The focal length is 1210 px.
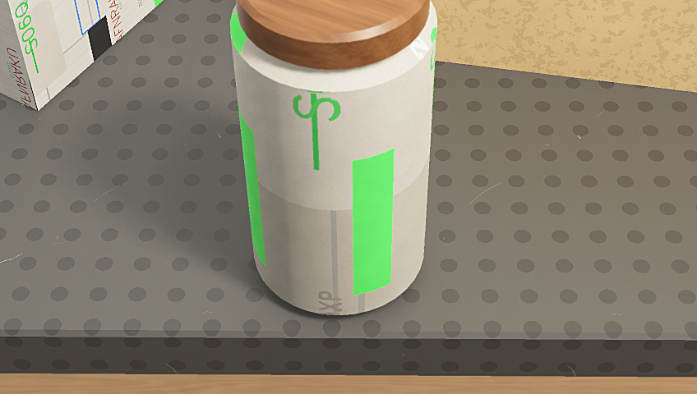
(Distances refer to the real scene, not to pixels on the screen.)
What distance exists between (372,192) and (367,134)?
0.097ft

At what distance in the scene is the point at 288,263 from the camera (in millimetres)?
460

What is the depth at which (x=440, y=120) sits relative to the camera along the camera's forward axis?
1.826ft

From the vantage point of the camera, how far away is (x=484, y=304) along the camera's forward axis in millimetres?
486

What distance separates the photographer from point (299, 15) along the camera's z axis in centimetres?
38.1

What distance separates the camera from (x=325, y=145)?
0.41 meters

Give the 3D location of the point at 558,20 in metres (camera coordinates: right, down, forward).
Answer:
(0.095, -0.081, 0.552)

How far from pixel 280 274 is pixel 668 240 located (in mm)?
165

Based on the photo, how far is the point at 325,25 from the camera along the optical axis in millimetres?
378

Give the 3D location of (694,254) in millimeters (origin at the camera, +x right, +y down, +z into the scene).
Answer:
(143, 24, 502)

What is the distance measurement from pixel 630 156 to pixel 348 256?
0.526 feet

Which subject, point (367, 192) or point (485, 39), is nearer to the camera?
point (367, 192)

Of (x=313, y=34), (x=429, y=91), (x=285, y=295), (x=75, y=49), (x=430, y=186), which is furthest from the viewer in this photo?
(x=75, y=49)

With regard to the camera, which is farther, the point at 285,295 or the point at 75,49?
the point at 75,49

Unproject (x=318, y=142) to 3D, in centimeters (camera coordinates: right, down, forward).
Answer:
(-1.0, -1.8, 40.4)

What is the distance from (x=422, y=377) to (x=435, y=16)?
0.91m

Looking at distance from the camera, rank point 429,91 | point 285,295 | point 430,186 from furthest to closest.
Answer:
point 430,186 → point 285,295 → point 429,91

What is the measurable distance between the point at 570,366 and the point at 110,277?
19.1 cm

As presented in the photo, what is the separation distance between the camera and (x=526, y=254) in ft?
1.65

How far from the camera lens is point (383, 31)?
378 mm

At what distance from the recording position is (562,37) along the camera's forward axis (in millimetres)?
559

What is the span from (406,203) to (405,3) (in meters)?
0.09

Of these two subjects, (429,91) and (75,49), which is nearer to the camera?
(429,91)
